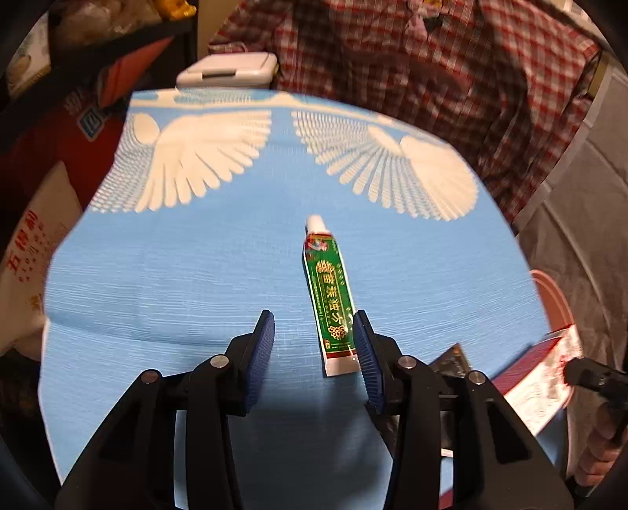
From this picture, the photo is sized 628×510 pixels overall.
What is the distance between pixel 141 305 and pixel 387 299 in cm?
16.6

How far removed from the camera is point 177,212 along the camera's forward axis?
0.17 metres

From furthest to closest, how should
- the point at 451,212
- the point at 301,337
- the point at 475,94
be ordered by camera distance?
the point at 475,94 > the point at 451,212 > the point at 301,337

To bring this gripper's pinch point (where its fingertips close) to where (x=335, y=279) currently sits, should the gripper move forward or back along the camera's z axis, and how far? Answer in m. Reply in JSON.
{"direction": "forward", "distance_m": 0.030}

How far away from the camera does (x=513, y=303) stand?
17.5cm

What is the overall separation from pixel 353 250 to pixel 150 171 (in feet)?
0.68

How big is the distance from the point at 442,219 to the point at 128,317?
0.931 feet

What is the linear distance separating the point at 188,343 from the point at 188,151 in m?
0.18

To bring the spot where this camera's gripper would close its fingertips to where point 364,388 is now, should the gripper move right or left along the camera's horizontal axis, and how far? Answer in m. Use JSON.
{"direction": "right", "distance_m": 0.030}

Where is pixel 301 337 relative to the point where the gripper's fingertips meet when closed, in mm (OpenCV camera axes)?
(-8, 13, 5)

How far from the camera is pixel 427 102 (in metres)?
0.44

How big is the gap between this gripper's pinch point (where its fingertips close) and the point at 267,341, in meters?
0.03

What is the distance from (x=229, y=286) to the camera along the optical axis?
0.472 ft

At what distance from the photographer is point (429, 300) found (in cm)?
17.1

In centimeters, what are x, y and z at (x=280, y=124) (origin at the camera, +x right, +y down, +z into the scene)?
(-3.9, -14.7, 24.2)

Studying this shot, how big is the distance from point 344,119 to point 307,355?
0.893 ft

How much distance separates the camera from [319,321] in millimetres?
142

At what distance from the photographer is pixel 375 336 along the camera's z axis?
95 mm

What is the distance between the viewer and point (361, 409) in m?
0.12

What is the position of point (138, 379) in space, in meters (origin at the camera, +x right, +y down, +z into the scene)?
(-0.062, 0.043, 0.060)

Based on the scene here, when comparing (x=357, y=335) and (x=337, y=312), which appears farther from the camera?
(x=337, y=312)

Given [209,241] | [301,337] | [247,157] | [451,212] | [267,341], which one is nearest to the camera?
[267,341]

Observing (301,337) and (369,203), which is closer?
(301,337)

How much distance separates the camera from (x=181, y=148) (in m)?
0.20

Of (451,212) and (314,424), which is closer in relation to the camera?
(314,424)

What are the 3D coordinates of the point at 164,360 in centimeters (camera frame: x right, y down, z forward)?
(-8.7, 6.1, 11.1)

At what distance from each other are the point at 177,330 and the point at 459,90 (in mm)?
623
